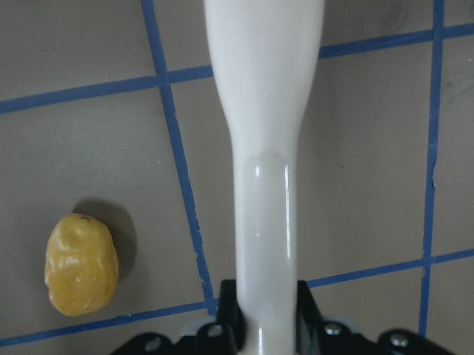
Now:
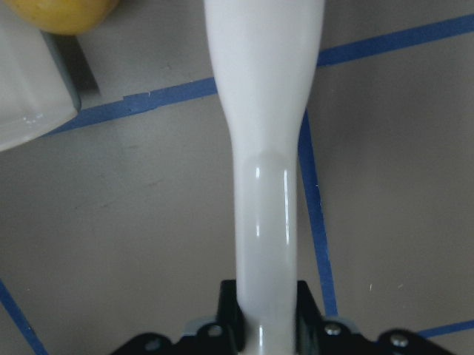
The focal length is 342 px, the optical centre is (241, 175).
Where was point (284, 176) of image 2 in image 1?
moved
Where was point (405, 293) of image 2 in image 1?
out of view
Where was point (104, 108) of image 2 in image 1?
[103, 321]
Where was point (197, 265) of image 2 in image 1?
out of view
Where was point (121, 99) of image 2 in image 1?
[114, 317]
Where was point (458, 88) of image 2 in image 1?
hidden
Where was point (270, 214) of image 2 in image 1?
moved
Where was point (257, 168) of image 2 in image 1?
moved
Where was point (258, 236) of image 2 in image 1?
moved
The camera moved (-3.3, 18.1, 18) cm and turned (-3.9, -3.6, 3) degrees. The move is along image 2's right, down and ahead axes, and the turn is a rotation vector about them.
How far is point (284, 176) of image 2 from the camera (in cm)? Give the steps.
Same point in image 1: it moved, so can't triangulate
Estimated depth ~ 11.9 cm
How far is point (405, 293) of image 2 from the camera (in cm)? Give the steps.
Same point in image 1: out of view, so can't triangulate
Estimated depth ~ 27.3 cm
